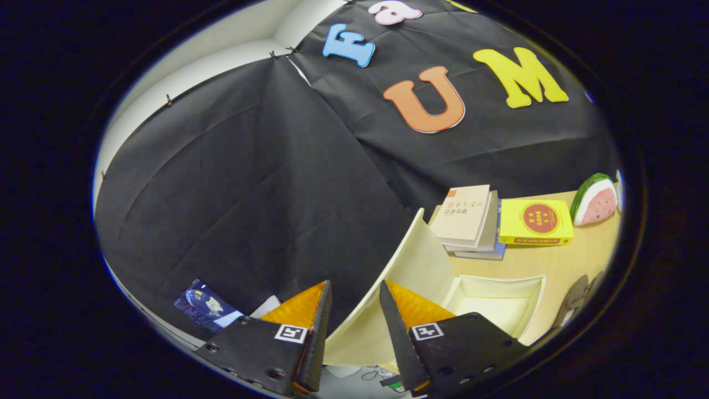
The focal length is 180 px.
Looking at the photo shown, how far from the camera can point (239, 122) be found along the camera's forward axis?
0.709 meters

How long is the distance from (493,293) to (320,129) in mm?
1100

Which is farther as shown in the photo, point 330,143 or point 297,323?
point 330,143

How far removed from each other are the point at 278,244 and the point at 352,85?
3.608ft

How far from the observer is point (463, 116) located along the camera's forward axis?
0.578 metres

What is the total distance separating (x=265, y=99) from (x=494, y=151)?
49.54 inches

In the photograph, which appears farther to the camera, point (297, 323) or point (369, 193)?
point (369, 193)

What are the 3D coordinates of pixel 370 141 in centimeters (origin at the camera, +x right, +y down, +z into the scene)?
(5.9, -39.6, 94.6)

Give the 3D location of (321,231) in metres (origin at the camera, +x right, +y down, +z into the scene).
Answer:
(-0.211, 0.185, 0.959)

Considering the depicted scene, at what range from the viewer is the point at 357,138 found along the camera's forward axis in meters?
0.999

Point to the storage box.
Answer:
(532,288)

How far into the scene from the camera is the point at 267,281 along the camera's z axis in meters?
0.809

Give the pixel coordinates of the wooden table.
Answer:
[587, 249]

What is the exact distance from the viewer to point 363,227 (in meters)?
1.006

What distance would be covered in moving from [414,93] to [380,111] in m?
0.222

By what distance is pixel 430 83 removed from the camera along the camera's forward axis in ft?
1.871

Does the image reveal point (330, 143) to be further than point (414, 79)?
Yes

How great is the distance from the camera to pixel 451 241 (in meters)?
0.485

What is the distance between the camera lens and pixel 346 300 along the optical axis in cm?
97.1

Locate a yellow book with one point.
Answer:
(534, 221)
